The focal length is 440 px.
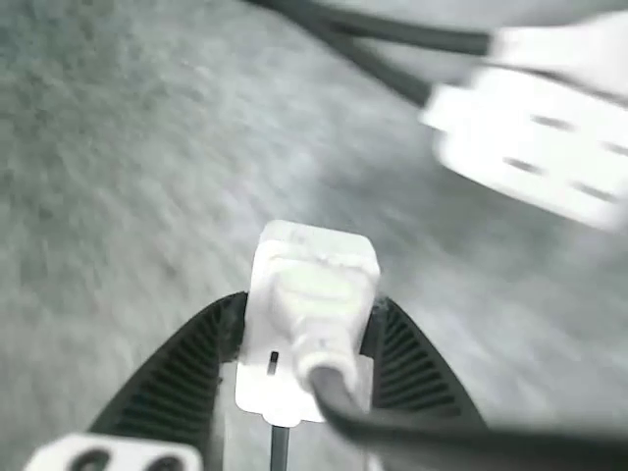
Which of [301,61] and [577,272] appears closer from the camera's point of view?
[301,61]

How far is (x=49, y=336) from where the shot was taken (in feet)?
0.569

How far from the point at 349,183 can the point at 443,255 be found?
0.140ft

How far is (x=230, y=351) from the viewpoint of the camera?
108mm

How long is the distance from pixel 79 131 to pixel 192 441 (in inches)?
4.16

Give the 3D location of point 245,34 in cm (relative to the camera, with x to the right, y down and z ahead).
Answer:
(-1.8, -5.7, 13.0)

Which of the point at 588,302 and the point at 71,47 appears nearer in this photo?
the point at 71,47

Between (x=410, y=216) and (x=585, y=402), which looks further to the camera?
(x=585, y=402)

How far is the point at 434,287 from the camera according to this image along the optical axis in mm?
162

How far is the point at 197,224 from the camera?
0.507 feet

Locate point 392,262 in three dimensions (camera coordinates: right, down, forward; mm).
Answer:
(29, 12, 159)

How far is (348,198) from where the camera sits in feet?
0.491

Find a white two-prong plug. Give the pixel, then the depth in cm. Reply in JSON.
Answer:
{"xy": [311, 325], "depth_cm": 10.6}

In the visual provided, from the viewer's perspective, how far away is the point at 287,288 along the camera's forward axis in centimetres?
10.9

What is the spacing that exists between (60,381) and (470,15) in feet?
0.655

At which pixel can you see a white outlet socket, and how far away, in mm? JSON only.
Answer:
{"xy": [545, 133], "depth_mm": 126}

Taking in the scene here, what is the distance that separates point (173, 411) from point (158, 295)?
0.088 meters

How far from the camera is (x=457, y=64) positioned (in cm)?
13.2

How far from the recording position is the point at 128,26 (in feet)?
0.424
